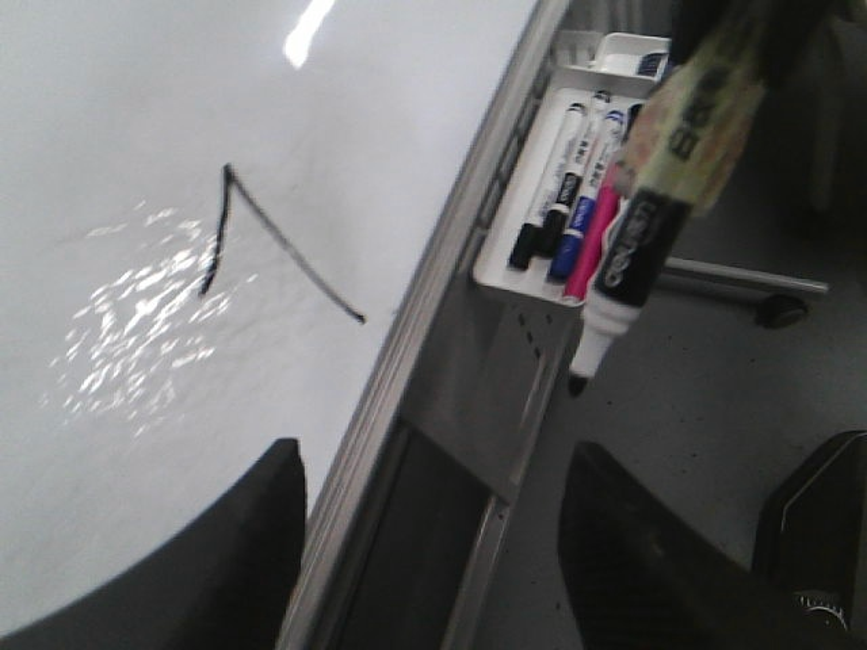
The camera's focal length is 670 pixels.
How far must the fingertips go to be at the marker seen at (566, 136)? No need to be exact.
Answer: From the end effector fingertips to the marker seen at (566, 136) it is 44 centimetres.
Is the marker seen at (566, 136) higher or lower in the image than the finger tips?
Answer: The marker seen at (566, 136) is higher in the image.
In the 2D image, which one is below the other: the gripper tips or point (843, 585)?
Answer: Point (843, 585) appears below the gripper tips in the 2D image.
